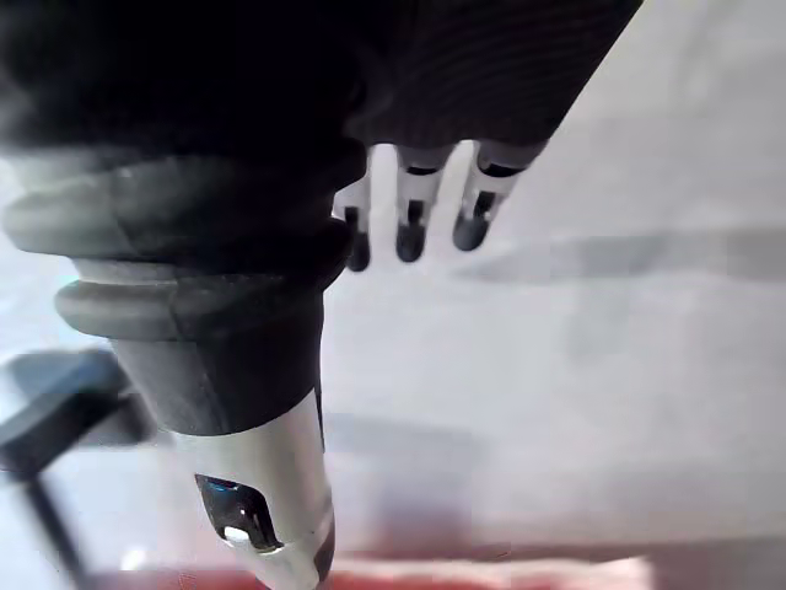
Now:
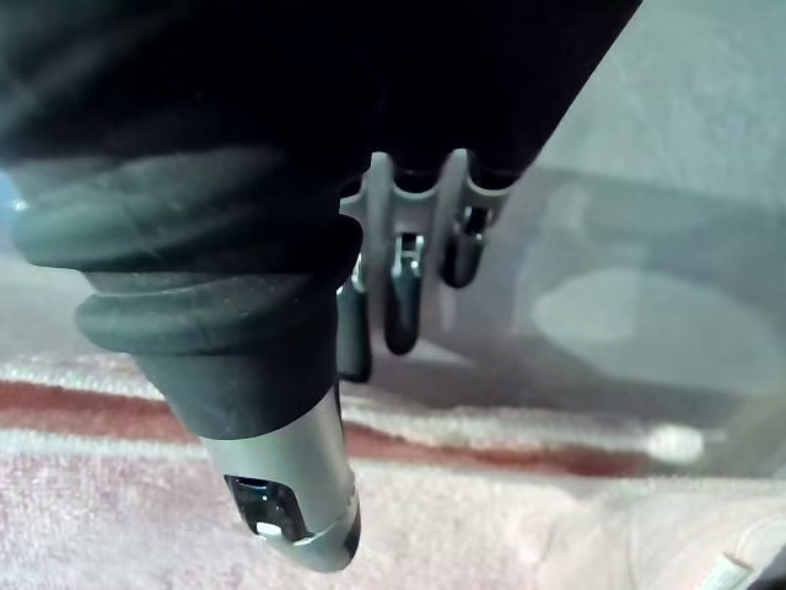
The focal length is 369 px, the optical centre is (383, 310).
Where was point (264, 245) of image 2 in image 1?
on the gripper
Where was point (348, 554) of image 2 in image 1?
on the gripper
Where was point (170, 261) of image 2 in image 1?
on the gripper
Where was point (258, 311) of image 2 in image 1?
on the gripper
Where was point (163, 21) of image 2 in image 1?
on the gripper
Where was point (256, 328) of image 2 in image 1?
on the gripper
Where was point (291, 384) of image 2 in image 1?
on the gripper
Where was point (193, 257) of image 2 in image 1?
on the gripper
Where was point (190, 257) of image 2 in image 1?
on the gripper
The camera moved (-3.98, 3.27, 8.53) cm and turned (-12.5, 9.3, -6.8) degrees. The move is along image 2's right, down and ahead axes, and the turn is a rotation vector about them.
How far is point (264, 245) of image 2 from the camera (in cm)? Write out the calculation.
In image 1: it moves with the camera, so can't triangulate
Estimated depth ≈ 5.2 cm
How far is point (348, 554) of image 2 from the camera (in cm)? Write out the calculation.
In image 1: it moves with the camera, so can't triangulate
Estimated depth ≈ 10.6 cm
